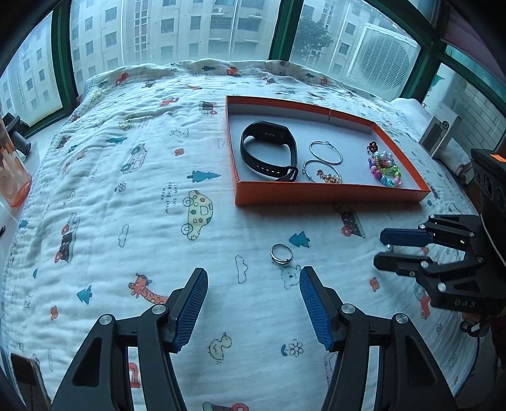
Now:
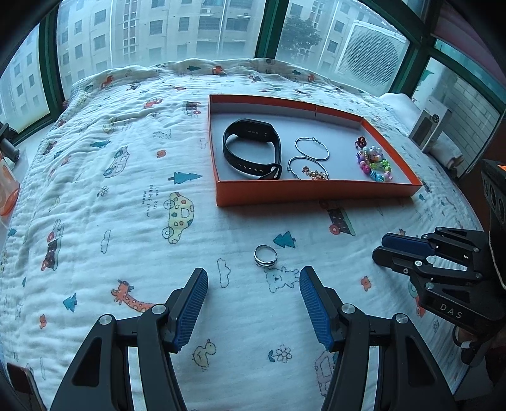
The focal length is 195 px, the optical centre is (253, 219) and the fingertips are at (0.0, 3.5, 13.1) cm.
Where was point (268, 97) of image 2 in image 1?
[283, 100]
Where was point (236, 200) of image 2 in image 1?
[254, 200]
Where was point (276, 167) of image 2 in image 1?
[293, 169]
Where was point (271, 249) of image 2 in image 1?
[287, 248]
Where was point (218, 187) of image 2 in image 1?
[238, 187]
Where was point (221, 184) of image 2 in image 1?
[240, 184]
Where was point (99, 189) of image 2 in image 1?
[116, 184]
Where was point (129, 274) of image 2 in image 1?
[147, 268]
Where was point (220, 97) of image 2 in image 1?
[237, 98]
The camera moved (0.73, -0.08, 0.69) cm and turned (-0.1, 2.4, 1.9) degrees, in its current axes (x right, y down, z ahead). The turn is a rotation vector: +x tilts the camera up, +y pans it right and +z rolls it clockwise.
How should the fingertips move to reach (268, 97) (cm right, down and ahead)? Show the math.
In image 1: (283, 100)
Lens distortion: too large to triangulate
Depth ≈ 26.1 cm
Right of the camera ≈ 2.3 cm
Down from the camera ≈ -19.1 cm
Offset = (right, down, depth) − fingertips = (2.3, -19.1, 26.1) − (0.0, 3.5, 13.1) = (2.3, -22.6, 13.0) cm
Between the fingers? no
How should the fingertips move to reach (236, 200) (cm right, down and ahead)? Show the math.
In image 1: (254, 200)
Lens distortion: small
With the camera's turn undone = (254, 200) rotated by (0.1, -2.4, -1.9) degrees = (245, 200)
Parallax in x = 245 − 236 = 9 px, too small to triangulate
Depth ≈ 16.1 cm
Right of the camera = (x − centre x) × depth / focal length = (236 − 253) × 16.1 / 195 = -1.4 cm
Down from the camera = (y − centre y) × depth / focal length = (200 − 219) × 16.1 / 195 = -1.6 cm
Offset = (right, down, depth) − fingertips = (-1.4, -1.6, 16.1) − (0.0, 3.5, 13.1) = (-1.4, -5.1, 3.0) cm
Between the fingers? no
